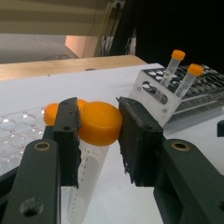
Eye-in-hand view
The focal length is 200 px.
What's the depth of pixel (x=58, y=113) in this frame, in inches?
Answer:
3.6 in
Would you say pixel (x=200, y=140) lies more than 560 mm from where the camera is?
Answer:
no
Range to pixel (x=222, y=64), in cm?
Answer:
113.0 cm
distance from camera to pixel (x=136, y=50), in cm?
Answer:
162.2 cm
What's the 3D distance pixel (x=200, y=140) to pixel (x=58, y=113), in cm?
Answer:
38.9 cm
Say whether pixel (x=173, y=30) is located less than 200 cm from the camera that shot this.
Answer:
yes
